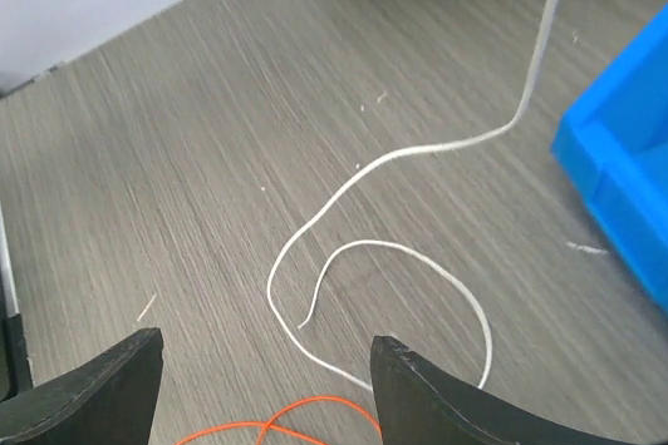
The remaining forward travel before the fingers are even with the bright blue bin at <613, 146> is 142 millimeters.
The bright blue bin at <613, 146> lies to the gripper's right.
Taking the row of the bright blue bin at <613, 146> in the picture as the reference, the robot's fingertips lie below it.
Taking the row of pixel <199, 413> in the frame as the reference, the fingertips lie above it.
